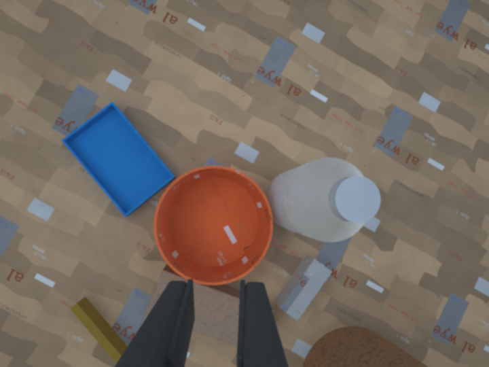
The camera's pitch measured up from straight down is 6°.
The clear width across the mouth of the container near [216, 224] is 10.5 cm.
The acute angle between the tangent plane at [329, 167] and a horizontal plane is 59°.
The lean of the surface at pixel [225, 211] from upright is 90°.
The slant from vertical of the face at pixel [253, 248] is 6°.
